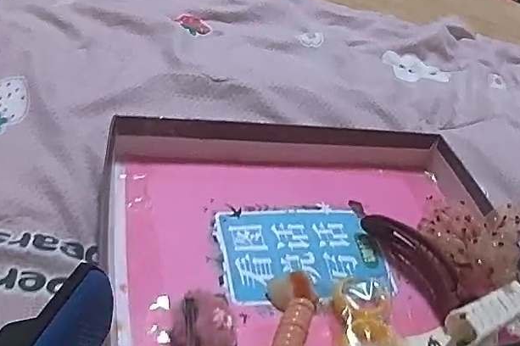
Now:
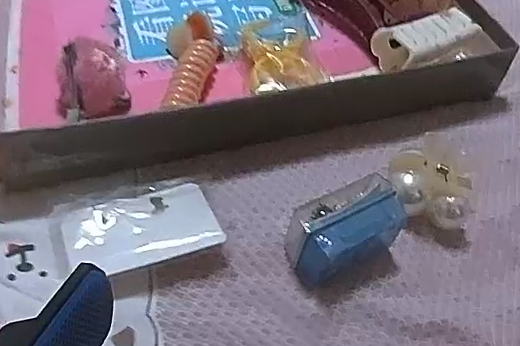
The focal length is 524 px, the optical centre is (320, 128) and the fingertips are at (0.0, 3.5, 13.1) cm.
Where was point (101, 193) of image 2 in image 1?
out of view
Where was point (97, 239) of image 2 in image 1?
out of view
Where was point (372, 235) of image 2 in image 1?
out of view
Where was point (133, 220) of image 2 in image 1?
out of view
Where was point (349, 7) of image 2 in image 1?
[425, 266]
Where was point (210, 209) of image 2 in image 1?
out of view
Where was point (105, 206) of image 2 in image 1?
out of view
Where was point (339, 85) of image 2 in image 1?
out of view
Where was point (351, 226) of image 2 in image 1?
out of view
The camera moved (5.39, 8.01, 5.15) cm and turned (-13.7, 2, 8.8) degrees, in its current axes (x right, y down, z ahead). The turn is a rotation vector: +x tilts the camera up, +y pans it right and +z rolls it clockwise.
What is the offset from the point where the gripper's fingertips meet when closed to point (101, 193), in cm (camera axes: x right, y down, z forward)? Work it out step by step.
In image 1: out of view, so can't triangulate
Depth: about 22.3 cm
Right of the camera: about -10.0 cm
Down from the camera: about 3.0 cm
Offset = (right, down, depth) - fingertips = (-10.0, 3.0, 22.3) - (0.0, 3.5, 13.1) = (-10.0, -0.5, 9.2) cm
Between the fingers? no
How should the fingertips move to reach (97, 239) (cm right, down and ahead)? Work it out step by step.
In image 1: out of view, so can't triangulate
Depth: about 19.4 cm
Right of the camera: about -9.0 cm
Down from the camera: about 4.5 cm
Offset = (right, down, depth) - fingertips = (-9.0, 4.5, 19.4) - (0.0, 3.5, 13.1) = (-9.0, 1.0, 6.3) cm
Between the fingers? no
